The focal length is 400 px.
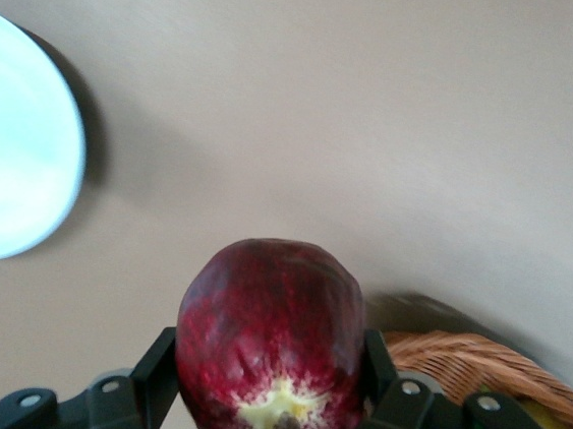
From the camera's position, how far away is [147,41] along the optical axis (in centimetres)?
31.2

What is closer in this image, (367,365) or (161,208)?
(367,365)

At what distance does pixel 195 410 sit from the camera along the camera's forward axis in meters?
0.12

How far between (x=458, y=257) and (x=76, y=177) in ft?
1.11

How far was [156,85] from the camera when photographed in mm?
321

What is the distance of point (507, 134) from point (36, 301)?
1.473ft

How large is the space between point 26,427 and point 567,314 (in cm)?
45.2

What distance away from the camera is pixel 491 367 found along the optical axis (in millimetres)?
379

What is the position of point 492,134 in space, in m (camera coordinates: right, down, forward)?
(0.181, -0.070, 0.340)

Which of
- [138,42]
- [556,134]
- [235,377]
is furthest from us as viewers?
[556,134]

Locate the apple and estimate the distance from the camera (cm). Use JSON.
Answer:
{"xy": [271, 348], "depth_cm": 11.1}

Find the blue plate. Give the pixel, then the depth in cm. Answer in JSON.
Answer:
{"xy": [8, 134], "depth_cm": 32.0}

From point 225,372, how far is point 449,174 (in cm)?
29.8

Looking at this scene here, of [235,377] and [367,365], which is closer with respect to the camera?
[235,377]

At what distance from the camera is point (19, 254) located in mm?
351

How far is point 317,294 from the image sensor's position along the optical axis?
0.13 meters

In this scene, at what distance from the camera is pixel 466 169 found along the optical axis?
34.7 centimetres

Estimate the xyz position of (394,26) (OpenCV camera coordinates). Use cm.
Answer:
(8.8, -15.3, 31.6)

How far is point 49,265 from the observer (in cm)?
35.5
